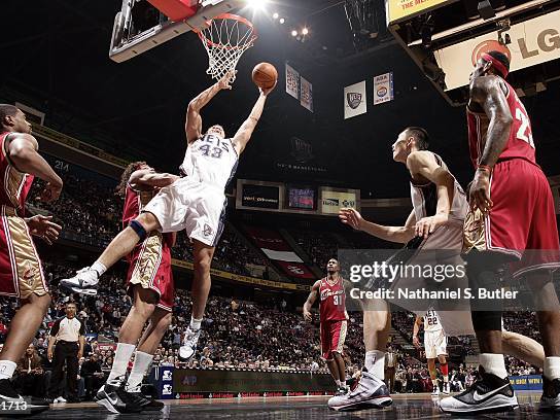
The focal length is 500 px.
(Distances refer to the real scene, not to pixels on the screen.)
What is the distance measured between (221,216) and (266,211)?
22.4 meters

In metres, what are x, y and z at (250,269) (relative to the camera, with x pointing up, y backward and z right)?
(-3.17, -26.69, -1.57)

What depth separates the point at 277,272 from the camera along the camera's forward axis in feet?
91.6

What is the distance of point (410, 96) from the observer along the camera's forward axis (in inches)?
813

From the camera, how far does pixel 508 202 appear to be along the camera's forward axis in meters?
2.63

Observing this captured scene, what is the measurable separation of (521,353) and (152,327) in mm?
2687

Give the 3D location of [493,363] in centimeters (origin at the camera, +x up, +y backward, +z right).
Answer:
(-77, -248, 106)

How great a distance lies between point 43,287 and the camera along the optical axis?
9.54 ft

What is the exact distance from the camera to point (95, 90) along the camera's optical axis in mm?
20235

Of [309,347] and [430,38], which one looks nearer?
[430,38]

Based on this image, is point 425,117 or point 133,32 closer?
point 133,32

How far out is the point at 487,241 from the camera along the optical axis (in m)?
2.55

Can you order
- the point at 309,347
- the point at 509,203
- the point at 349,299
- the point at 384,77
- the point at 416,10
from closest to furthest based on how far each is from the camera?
1. the point at 509,203
2. the point at 416,10
3. the point at 349,299
4. the point at 384,77
5. the point at 309,347

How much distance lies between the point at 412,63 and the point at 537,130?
352 inches

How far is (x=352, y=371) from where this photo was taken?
16.1 metres

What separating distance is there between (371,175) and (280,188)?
19.5 ft

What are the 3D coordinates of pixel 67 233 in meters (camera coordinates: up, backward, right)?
(-0.85, -18.22, -7.76)

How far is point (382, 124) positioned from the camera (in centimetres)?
2408

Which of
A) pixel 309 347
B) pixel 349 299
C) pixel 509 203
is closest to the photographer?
pixel 509 203

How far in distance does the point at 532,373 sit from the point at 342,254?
14.9m

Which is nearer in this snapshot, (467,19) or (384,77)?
(467,19)

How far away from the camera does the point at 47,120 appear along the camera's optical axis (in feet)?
68.6

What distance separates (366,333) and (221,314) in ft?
60.7
